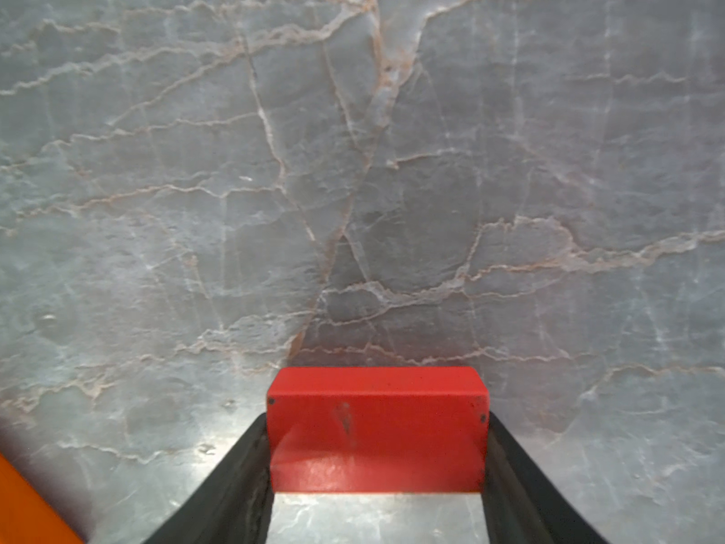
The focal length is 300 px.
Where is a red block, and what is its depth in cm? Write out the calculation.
Location: (378, 429)
Endpoints: (268, 429), (487, 429)
Size in the image = 487 - 268 = 219 px
Physical size ≈ 5.9 cm
Distance from the camera = focal length · physical size / size in the image = 300 · 5.9 / 219 = 8.1 cm
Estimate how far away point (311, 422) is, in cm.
8.1
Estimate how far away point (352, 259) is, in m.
0.096
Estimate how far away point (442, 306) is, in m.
0.097
